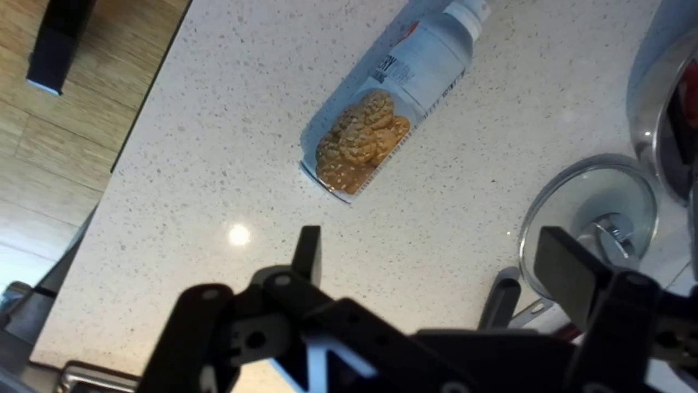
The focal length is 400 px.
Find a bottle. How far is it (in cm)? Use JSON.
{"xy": [425, 64], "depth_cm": 29.1}
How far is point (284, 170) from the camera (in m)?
0.36
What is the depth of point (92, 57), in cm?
114.0
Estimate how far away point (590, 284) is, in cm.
12.5
